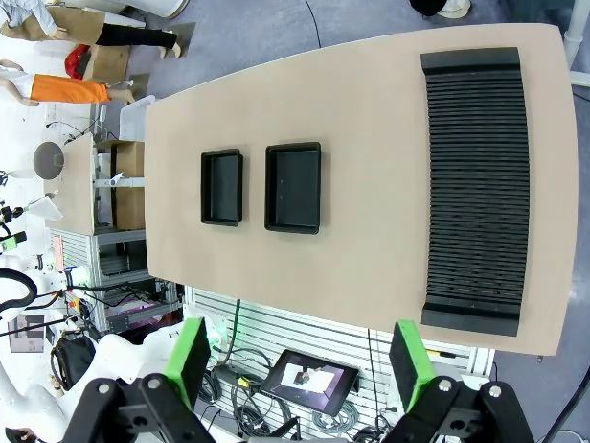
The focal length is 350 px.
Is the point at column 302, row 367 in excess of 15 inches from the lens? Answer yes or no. yes
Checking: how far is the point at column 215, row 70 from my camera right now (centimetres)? Depth: 207.9 centimetres.
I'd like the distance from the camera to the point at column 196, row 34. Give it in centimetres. It's about 218.5 centimetres away.
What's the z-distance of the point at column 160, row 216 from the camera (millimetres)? That's 1059 millimetres.
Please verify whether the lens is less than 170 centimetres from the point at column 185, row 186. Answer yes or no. yes
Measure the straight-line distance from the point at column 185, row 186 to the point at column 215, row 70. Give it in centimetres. About 143.6 centimetres.
